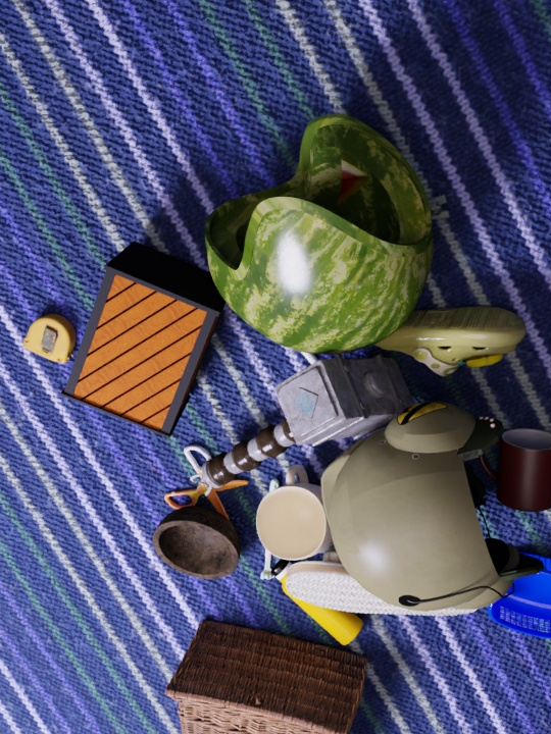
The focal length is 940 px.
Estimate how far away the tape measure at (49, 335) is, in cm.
125.6
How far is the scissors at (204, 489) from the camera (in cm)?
128.9
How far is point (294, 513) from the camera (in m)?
1.18
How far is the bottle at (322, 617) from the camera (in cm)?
129.3
